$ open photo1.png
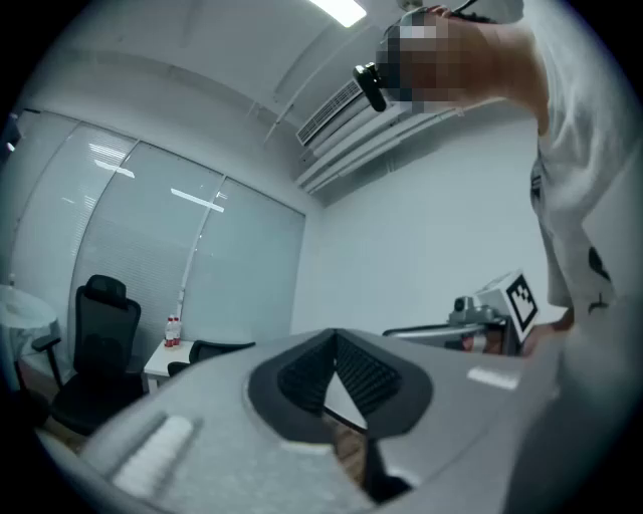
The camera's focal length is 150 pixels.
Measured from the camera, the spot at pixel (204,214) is 111cm away.
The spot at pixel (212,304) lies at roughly 105cm from the camera.
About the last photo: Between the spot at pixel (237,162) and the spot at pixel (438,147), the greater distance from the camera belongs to the spot at pixel (237,162).
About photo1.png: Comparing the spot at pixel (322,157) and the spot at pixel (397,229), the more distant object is the spot at pixel (322,157).
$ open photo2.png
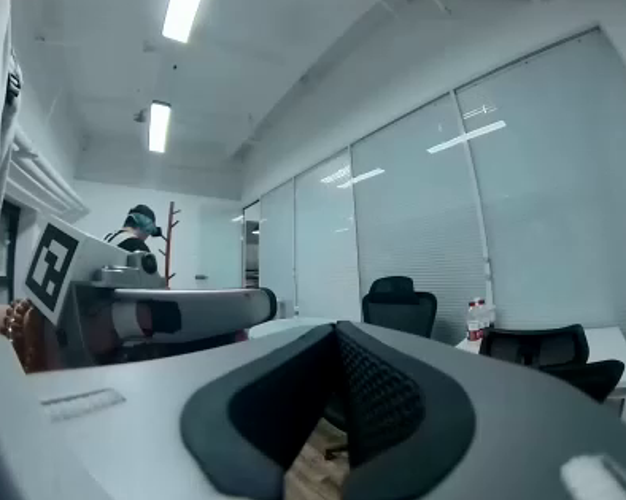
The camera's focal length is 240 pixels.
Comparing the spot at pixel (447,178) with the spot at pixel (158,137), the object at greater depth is the spot at pixel (158,137).
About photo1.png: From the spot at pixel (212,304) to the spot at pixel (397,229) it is 166cm.
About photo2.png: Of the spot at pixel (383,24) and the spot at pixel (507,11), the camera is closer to the spot at pixel (507,11).
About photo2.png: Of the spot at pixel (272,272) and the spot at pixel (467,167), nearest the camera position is the spot at pixel (467,167).
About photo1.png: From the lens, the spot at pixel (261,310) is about 132cm away.
